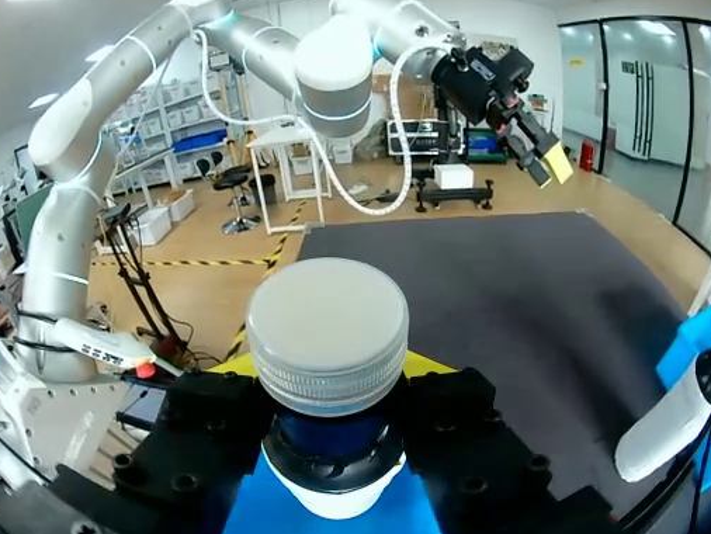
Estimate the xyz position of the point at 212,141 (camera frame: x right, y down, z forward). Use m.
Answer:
(-2.003, -1.742, 3.563)

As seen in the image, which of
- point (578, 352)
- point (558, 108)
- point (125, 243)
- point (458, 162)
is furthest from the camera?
point (558, 108)

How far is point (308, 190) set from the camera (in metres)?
2.851

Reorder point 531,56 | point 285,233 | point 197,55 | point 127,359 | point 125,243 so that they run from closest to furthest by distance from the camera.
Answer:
point 127,359
point 125,243
point 285,233
point 197,55
point 531,56

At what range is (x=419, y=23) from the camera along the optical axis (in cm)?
25.3

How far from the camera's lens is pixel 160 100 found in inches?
125.63

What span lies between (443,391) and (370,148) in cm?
412.6

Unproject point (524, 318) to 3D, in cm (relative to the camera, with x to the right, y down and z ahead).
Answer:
(22.4, 7.2, 34.5)

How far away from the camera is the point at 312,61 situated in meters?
0.283

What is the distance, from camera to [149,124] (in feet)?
11.111

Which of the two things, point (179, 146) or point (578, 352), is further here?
point (179, 146)

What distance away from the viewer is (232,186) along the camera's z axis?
2227mm

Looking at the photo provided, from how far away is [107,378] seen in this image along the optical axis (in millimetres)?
304

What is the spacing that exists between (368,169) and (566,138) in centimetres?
358.4

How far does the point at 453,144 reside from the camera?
89.87 inches

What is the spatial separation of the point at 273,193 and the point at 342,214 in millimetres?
753

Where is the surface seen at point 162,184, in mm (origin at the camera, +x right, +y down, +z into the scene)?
(-2996, -1226, 3782)

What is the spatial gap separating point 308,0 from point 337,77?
434.9 centimetres

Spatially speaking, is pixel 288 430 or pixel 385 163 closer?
pixel 288 430

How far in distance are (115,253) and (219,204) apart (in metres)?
2.075

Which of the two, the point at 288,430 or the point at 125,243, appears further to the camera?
the point at 125,243

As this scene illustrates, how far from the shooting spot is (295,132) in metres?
2.154

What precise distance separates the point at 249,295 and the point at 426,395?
5.572 feet
